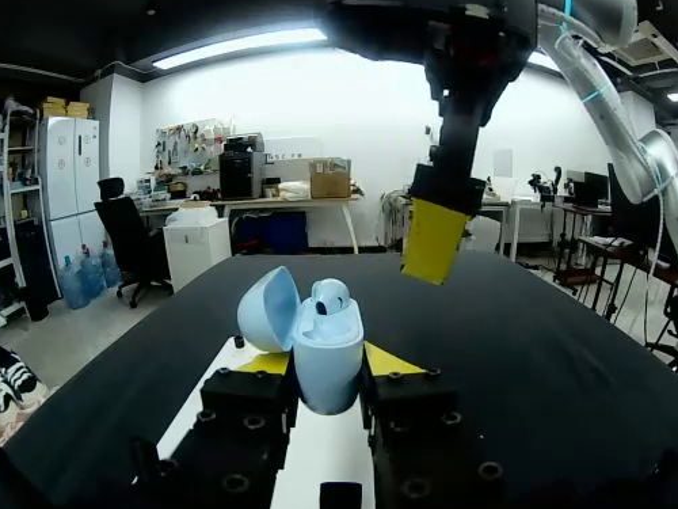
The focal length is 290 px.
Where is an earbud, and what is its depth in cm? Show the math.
Location: (330, 295)
Edge pixels: (313, 301), (347, 290)
Size in pixels = sqrt((347 - 313)^2 + (301 - 290)^2) = 36 px
Actual size ≈ 1.5 cm
Distance = focal length * actual size / size in pixels = 290 * 1.5 / 36 = 12.1 cm
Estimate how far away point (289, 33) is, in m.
2.31
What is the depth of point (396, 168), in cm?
293.4
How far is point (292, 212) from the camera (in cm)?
293.1
